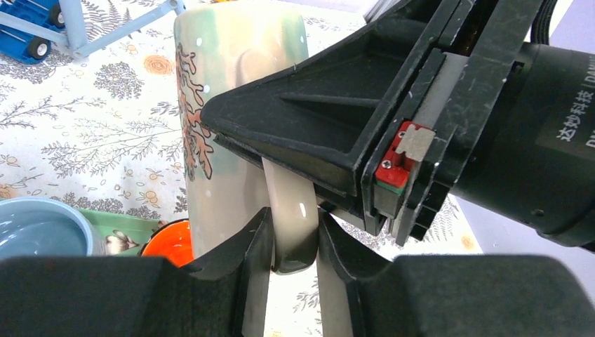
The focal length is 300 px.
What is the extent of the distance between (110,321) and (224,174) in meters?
0.11

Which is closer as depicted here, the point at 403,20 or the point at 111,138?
the point at 403,20

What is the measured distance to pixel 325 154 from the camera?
8.7 centimetres

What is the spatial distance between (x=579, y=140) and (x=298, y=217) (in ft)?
0.29

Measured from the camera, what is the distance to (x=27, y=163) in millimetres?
321

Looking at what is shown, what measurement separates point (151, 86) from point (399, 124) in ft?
1.40

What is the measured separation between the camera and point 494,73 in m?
0.08

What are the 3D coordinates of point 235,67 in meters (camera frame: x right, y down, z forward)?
(-0.028, -0.047, 0.135)

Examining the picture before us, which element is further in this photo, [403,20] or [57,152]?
[57,152]

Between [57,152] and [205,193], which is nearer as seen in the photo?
[205,193]

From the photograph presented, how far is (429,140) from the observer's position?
7.2cm

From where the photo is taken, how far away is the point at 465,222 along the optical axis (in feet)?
1.97

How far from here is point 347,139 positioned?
0.331 ft

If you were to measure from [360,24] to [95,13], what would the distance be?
55.0 centimetres

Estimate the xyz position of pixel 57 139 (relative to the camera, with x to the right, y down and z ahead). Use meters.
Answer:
(-0.278, -0.037, 0.343)

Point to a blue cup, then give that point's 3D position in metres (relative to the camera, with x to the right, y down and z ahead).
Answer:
[35, 224], at (-0.253, 0.050, 0.286)

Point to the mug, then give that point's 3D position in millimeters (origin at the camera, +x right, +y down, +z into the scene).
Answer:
(231, 84), at (-30, -39, 136)

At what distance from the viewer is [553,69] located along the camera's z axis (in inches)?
3.27

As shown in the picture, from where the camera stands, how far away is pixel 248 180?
140 millimetres
